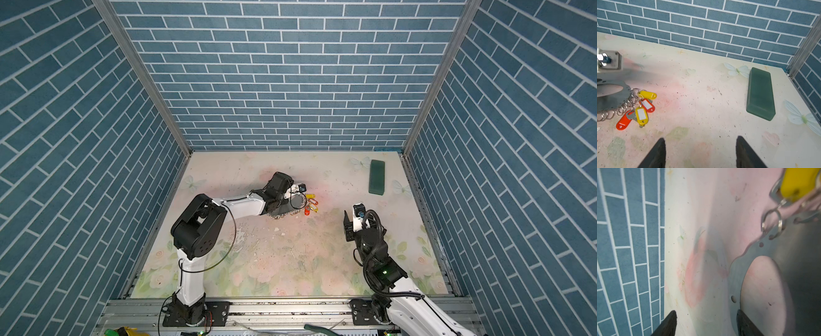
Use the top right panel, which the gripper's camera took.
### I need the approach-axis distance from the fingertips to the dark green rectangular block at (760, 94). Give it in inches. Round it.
9 inches

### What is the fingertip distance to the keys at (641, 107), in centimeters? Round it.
26 centimeters

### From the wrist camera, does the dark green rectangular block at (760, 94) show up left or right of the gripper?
Right

